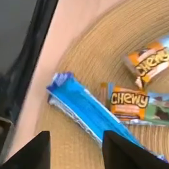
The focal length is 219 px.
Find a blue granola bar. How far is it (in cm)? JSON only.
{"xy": [96, 118], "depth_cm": 20.3}
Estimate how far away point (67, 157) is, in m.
0.223
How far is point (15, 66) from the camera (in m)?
0.265
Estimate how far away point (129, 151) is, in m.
0.079
